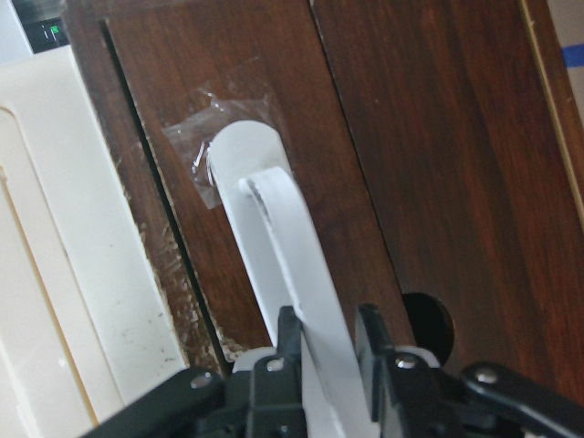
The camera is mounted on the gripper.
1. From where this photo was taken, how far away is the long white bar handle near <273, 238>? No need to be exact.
About 14 centimetres.
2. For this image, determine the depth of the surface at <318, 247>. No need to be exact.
About 14 centimetres.
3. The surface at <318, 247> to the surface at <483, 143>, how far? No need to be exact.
About 10 centimetres.
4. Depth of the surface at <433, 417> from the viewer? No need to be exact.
About 8 centimetres.
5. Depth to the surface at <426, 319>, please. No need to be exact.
About 19 centimetres.
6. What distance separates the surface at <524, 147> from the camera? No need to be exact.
About 20 centimetres.
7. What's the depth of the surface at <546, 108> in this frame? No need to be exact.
About 20 centimetres.
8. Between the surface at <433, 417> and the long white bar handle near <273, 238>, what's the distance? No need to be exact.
About 8 centimetres.
